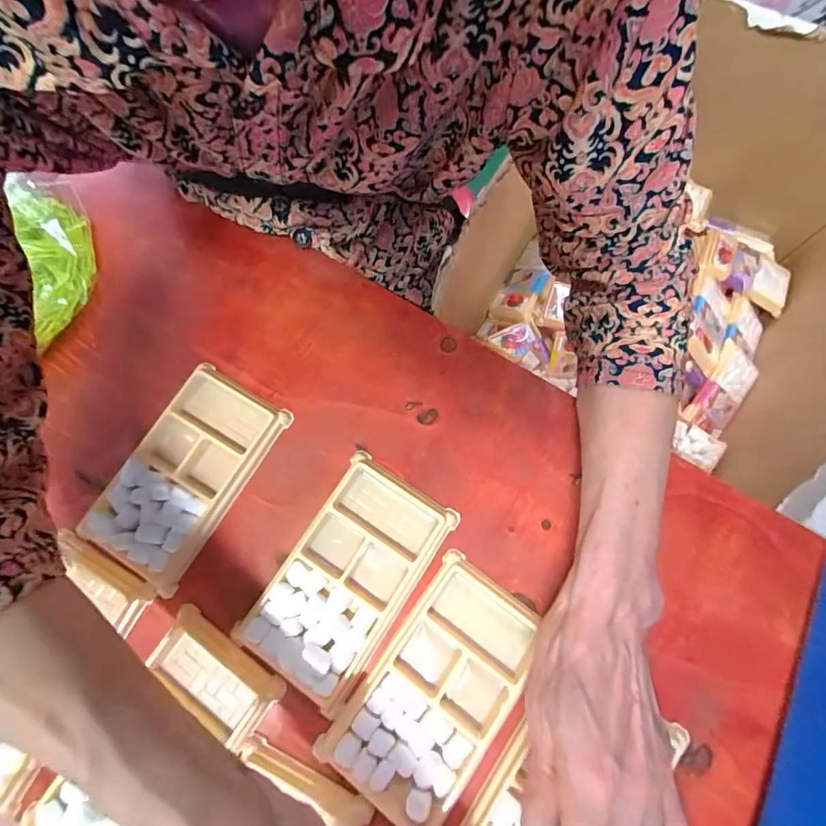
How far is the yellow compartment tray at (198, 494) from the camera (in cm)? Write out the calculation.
Endpoints: (242, 387), (121, 564)
Actual size: about 14.3 cm
Size in the image = sqrt((242 - 121)^2 + (564 - 387)^2) = 214 px
Focal length: about 440 px
Depth = focal length * actual size / size in the image = 440 * 14.3 / 214 = 29.4 cm
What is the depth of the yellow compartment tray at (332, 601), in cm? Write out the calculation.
Endpoints: (411, 487), (281, 677)
Actual size: about 14.2 cm
Size in the image = sqrt((411 - 281)^2 + (677 - 487)^2) = 230 px
Depth = focal length * actual size / size in the image = 440 * 14.2 / 230 = 27.2 cm
